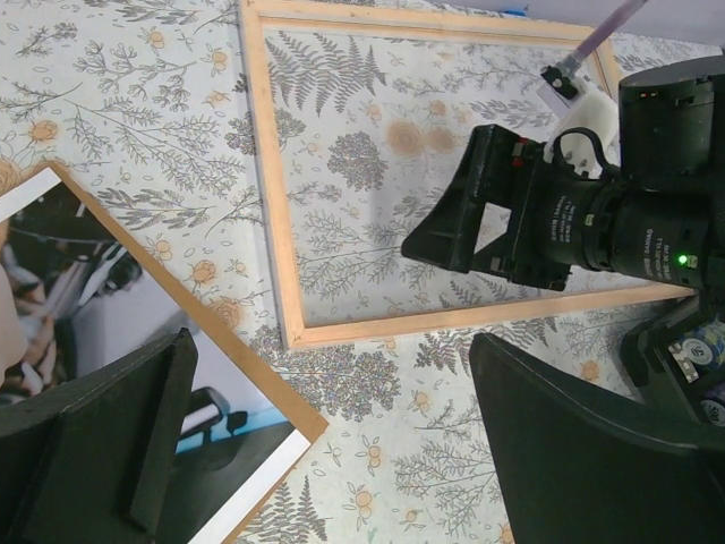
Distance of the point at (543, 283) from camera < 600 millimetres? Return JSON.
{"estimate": true}
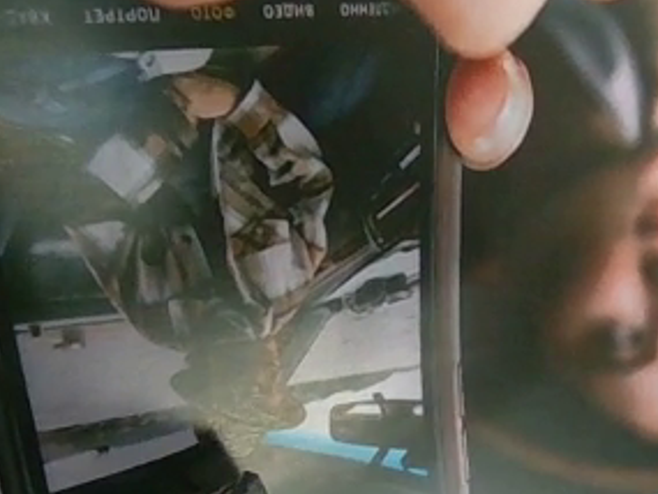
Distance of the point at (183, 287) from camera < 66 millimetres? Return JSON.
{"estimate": false}
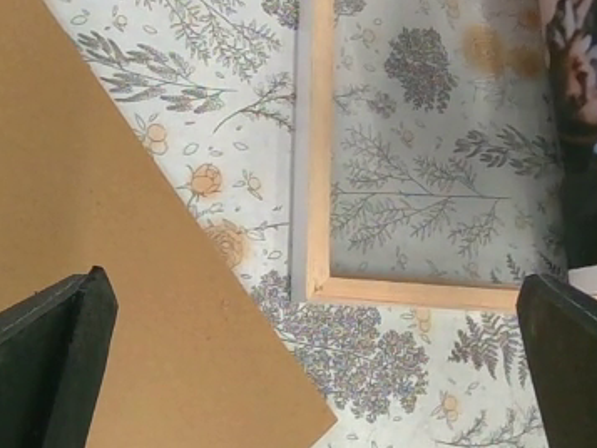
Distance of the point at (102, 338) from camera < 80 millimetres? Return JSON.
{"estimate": false}
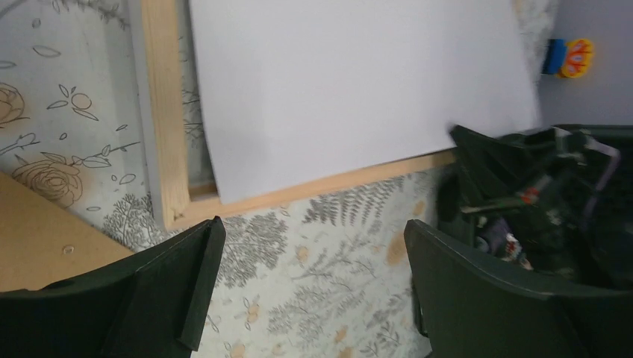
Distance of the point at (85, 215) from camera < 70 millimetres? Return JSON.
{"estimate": false}
